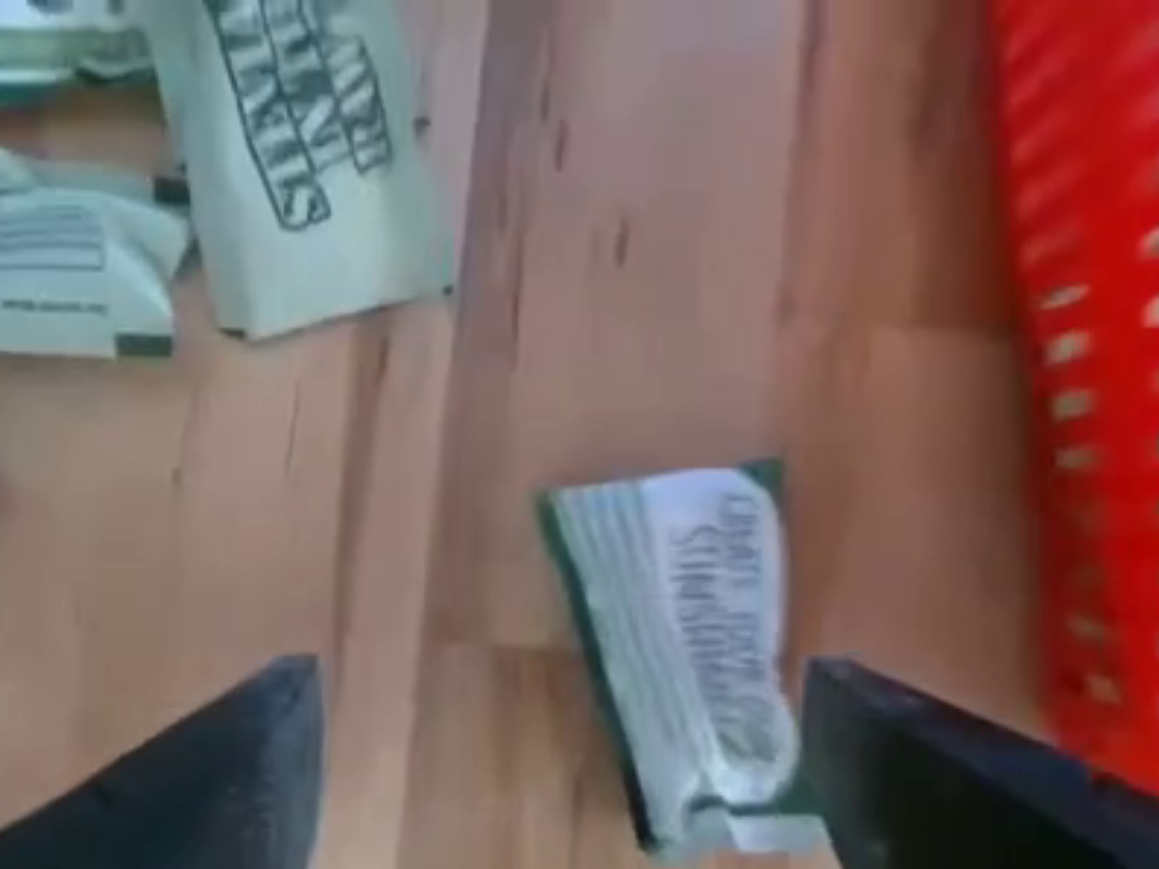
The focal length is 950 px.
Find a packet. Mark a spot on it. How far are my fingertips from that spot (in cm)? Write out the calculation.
Where the fingertips would meet: at (580, 691), depth ~ 10.9 cm
Packet: at (668, 554), depth ~ 12.7 cm
Forward = object depth - fingertip depth = 12.7 - 10.9 = 1.8 cm
Right of the fingertips ~ 1.4 cm
Down from the fingertips ~ -1.5 cm
Distance = sqrt(forward**2 + right**2 + down**2) = sqrt(1.8**2 + 1.4**2 + (-1.5)**2) = 2.7 cm
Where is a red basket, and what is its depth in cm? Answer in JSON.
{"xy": [1151, 308], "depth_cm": 10.7}
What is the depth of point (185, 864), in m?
0.07
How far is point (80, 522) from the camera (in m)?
0.12
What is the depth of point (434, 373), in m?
0.13
